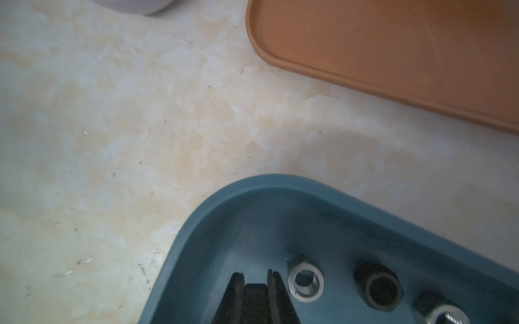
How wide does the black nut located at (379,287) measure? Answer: 1.0 inches
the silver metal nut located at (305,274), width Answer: 0.9 inches
